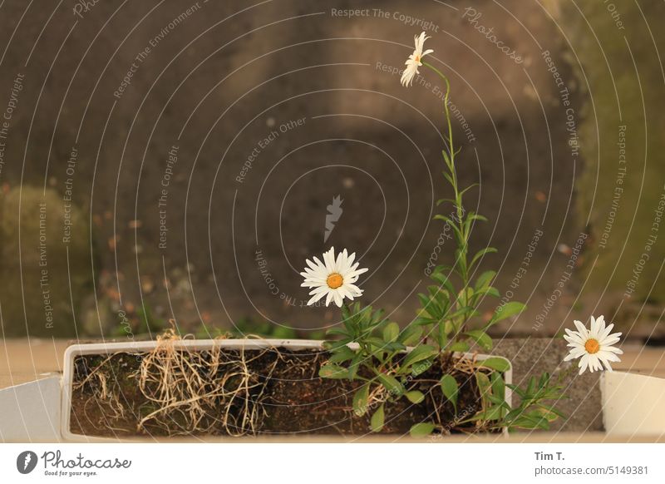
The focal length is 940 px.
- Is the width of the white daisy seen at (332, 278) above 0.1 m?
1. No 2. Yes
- 1
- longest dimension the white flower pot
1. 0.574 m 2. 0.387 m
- 2
